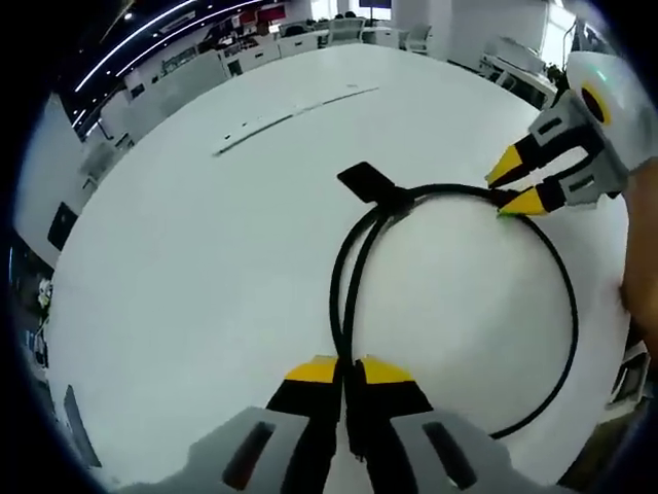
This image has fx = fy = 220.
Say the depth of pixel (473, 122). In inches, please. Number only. 10
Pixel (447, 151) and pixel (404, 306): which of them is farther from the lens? pixel (447, 151)
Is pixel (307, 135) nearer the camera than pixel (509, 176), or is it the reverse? pixel (509, 176)
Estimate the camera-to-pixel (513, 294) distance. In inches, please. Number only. 5
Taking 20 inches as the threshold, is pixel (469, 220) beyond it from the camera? No
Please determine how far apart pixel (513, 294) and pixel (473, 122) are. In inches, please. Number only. 11
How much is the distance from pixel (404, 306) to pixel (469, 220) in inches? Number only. 4
